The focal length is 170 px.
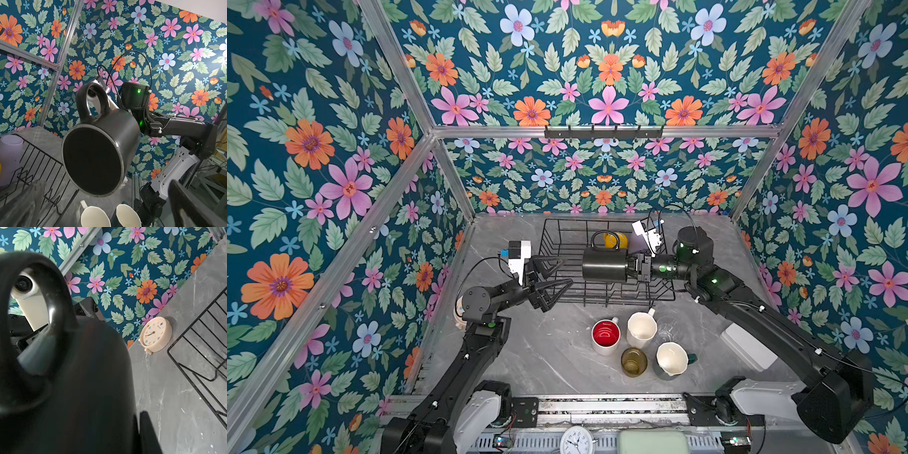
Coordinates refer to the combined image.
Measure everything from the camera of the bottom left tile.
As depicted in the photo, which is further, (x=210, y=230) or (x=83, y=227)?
(x=210, y=230)

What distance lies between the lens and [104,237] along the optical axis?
0.595 m

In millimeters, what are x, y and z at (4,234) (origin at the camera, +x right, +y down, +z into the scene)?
(-345, -320, 545)

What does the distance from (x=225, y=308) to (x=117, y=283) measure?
408 millimetres

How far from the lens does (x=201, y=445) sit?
1.142 feet

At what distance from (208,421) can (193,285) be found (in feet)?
1.476

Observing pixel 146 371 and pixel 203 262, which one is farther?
pixel 203 262

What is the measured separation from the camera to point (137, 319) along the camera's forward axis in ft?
2.518

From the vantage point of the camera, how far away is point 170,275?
27.77 inches

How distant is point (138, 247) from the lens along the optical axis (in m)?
0.630

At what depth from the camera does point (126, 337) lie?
79.8 cm

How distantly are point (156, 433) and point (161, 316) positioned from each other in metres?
0.388

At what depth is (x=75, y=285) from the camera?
65.2 cm

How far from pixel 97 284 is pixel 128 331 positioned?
0.825ft

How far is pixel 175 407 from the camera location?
0.432 metres

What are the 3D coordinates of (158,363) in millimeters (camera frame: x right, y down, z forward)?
(154, 71, 557)

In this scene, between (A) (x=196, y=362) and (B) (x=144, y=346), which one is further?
(B) (x=144, y=346)
